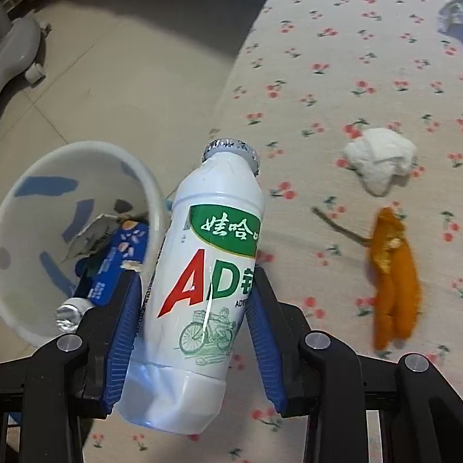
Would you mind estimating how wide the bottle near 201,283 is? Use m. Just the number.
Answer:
0.031
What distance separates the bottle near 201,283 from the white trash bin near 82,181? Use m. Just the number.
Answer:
0.274
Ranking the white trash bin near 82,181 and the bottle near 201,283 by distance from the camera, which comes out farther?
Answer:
white trash bin
